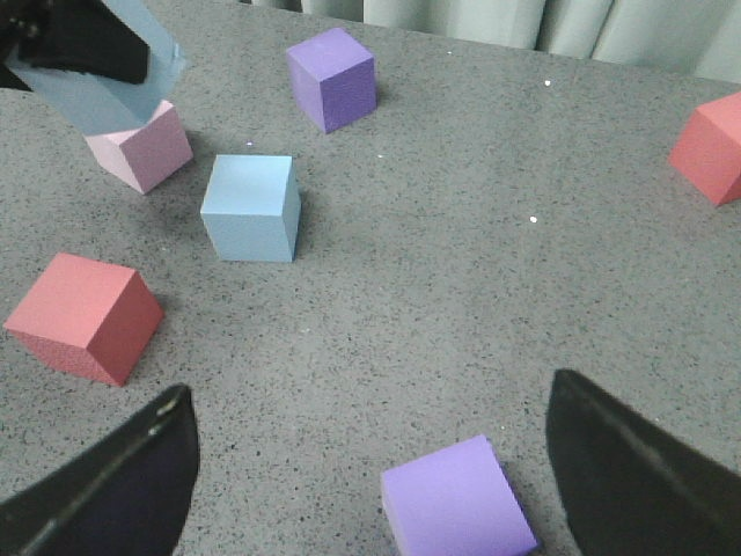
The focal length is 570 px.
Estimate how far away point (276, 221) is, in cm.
41.4
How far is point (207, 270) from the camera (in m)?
0.45
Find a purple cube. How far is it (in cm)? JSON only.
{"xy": [330, 66], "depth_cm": 50.8}
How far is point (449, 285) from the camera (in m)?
0.44
